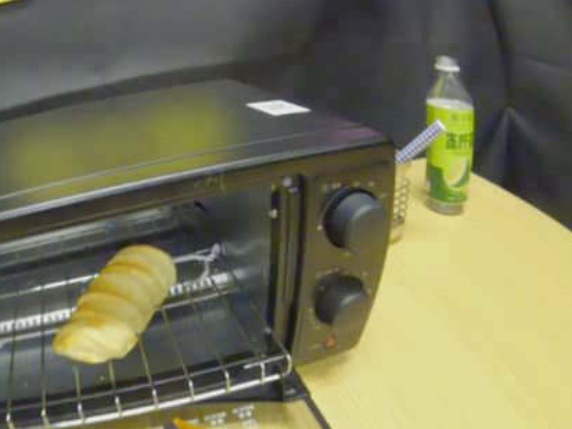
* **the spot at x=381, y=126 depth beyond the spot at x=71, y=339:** 60 centimetres.
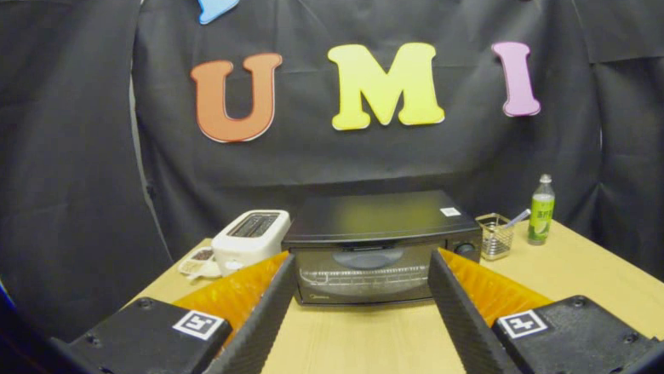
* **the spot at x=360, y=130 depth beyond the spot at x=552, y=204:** 28 centimetres.
